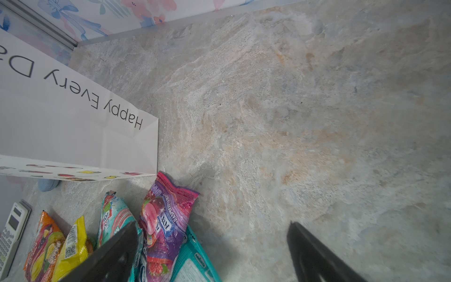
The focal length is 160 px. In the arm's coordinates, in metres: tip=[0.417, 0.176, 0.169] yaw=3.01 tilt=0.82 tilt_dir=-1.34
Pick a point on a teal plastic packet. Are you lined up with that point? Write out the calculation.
Teal plastic packet: pixel (193, 267)
Spot straight below the gripper: (253, 208)
Gap right in the image ≈ -0.081 m
Gap up in the image ≈ -0.071 m
Image right, in the arm's axes = (cos(yaw), sin(yaw)) = (cos(3.01), sin(3.01)) = (-0.991, 0.131)
Image up, in the arm's axes = (-sin(yaw), cos(yaw)) = (-0.131, -0.991)
Move = gap right × image right + gap up × image up = -0.081 × (-0.991, 0.131) + (-0.071) × (-0.131, -0.991) = (0.090, 0.060) m
Goal = tip + move = (0.417, 0.176) + (0.090, 0.060) = (0.507, 0.236) m
Length of the move = √(0.090² + 0.060²) = 0.108 m
Lined up (within 0.02 m)? 0.108 ≥ 0.02, so no
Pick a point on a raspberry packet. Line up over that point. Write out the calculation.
Raspberry packet: pixel (169, 200)
Spot straight below the gripper: (253, 208)
Gap right in the image ≈ -0.111 m
Gap up in the image ≈ 0.010 m
Image right, in the arm's axes = (cos(yaw), sin(yaw)) = (cos(3.01), sin(3.01)) = (-0.991, 0.131)
Image up, in the arm's axes = (-sin(yaw), cos(yaw)) = (-0.131, -0.991)
Move = gap right × image right + gap up × image up = -0.111 × (-0.991, 0.131) + 0.010 × (-0.131, -0.991) = (0.109, -0.024) m
Goal = tip + move = (0.417, 0.176) + (0.109, -0.024) = (0.526, 0.152) m
Length of the move = √(0.109² + (-0.024)²) = 0.112 m
Already lined up (within 0.02 m)? 0.112 ≥ 0.02, so no
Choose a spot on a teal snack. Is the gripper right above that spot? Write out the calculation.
Teal snack: pixel (116, 216)
Spot straight below the gripper: (253, 208)
Gap right in the image ≈ -0.218 m
Gap up in the image ≈ -0.016 m
Image right, in the arm's axes = (cos(yaw), sin(yaw)) = (cos(3.01), sin(3.01)) = (-0.991, 0.131)
Image up, in the arm's axes = (-sin(yaw), cos(yaw)) = (-0.131, -0.991)
Move = gap right × image right + gap up × image up = -0.218 × (-0.991, 0.131) + (-0.016) × (-0.131, -0.991) = (0.218, -0.013) m
Goal = tip + move = (0.417, 0.176) + (0.218, -0.013) = (0.635, 0.163) m
Length of the move = √(0.218² + (-0.013)²) = 0.218 m
Lined up (within 0.02 m)? 0.218 ≥ 0.02, so no
